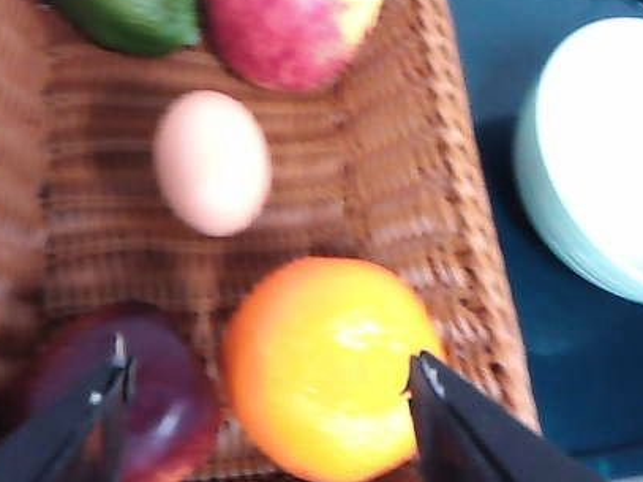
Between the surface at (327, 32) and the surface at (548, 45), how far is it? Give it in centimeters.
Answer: Around 18 centimeters.
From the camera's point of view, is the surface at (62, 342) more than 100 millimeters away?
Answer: Yep
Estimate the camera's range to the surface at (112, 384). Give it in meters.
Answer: It's roughly 0.11 meters from the lens.
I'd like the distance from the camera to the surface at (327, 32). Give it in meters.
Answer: It's 0.28 meters away.
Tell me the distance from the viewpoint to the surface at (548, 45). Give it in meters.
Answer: The surface at (548, 45) sits about 0.41 meters away.
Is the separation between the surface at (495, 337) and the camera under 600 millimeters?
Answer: Yep
